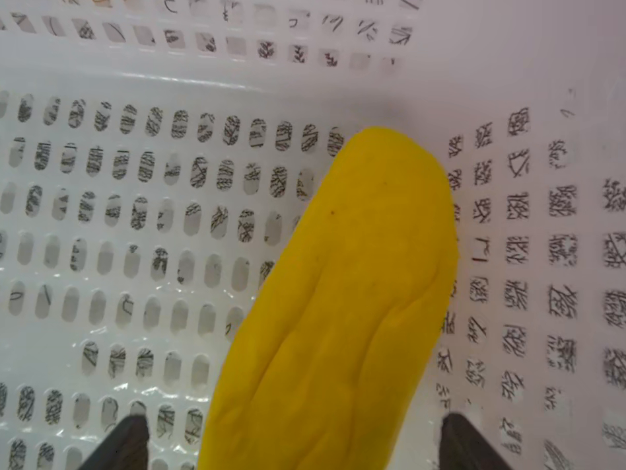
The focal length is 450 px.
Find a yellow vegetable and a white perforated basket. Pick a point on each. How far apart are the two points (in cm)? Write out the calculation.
Yellow vegetable: pixel (338, 330), depth ≈ 10.8 cm
White perforated basket: pixel (43, 39), depth ≈ 15.8 cm
Gap in the image plane ≈ 12.9 cm
Depth gap = 15.8 − 10.8 = 5.0 cm
Distance = √(gap in the image plane² + depth gap²) = √(12.9² + 5.0²) = 13.8 cm
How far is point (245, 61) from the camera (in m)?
0.16
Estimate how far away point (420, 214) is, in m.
0.12
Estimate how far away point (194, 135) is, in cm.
16.4
